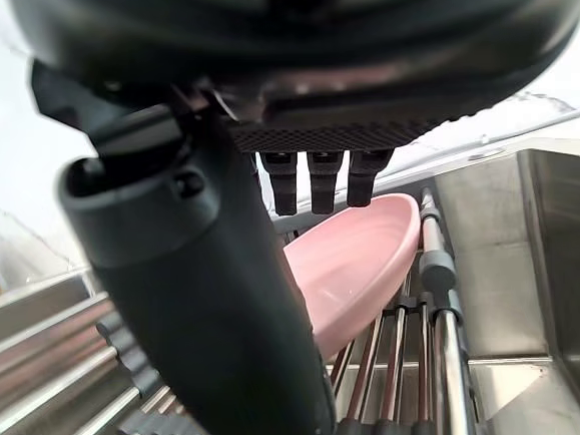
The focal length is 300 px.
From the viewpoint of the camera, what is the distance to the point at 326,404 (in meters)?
0.074

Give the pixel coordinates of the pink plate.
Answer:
(360, 266)

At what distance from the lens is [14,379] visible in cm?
19.4

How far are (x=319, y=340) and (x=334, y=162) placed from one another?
0.070 metres

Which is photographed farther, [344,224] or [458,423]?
[344,224]

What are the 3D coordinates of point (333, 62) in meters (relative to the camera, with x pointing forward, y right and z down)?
(0.045, 0.006, -0.023)

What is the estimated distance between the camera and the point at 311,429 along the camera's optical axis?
2.71 inches

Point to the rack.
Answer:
(444,326)

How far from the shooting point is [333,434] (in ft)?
0.251

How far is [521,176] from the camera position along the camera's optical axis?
23.0cm

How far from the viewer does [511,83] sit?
4.9 centimetres

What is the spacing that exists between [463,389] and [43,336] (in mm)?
264

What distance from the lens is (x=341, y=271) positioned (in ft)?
0.789

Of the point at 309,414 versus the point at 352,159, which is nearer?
the point at 309,414

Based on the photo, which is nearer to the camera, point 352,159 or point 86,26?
point 86,26

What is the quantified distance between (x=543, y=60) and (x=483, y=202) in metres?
0.242

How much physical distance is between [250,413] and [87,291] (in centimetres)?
67.9

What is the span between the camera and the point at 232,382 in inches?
2.35

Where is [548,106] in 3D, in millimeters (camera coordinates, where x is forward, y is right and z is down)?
(343, 301, -129)
